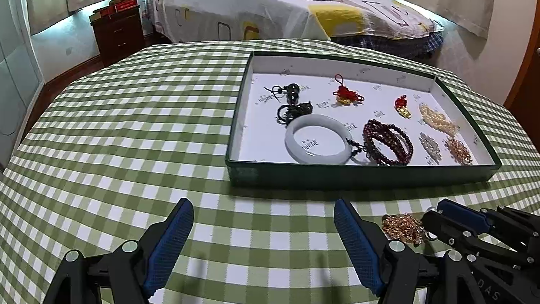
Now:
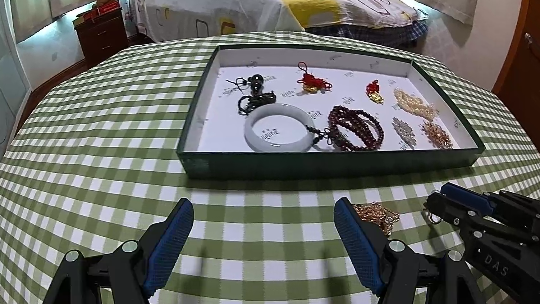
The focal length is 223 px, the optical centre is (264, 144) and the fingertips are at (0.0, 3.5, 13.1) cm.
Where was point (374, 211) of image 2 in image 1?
[408, 221]
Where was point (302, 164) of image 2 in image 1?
[339, 176]
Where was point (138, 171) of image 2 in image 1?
[175, 176]
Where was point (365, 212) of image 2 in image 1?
[399, 222]
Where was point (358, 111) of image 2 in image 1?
[390, 126]
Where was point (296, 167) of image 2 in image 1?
[334, 179]
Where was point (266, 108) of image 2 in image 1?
[305, 118]
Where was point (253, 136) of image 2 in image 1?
[296, 147]
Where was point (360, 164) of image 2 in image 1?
[392, 177]
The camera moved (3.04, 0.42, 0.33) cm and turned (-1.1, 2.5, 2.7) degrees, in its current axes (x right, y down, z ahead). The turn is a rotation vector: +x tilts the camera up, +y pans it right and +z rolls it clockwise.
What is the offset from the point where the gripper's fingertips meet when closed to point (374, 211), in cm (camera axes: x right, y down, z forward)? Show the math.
In image 1: (408, 221)
Lens distortion: too large to triangulate
Estimated depth ≈ 15.2 cm
Right of the camera ≈ 8.6 cm
Down from the camera ≈ 5.2 cm
Offset = (right, down, depth) - fingertips = (8.6, 5.2, 15.2) - (0.0, 3.5, 13.1) = (8.6, 1.7, 2.1) cm
Between the fingers? no
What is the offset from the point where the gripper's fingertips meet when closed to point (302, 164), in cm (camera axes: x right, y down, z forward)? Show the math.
In image 1: (339, 176)
Lens distortion: too large to triangulate
Estimated depth ≈ 16.5 cm
Right of the camera = (x - centre x) × depth / focal length = (302 - 264) × 16.5 / 223 = 2.8 cm
Down from the camera = (y - centre y) × depth / focal length = (164 - 144) × 16.5 / 223 = 1.5 cm
Offset = (right, down, depth) - fingertips = (2.8, 1.5, 16.5) - (0.0, 3.5, 13.1) = (2.8, -2.0, 3.4) cm
Between the fingers? no
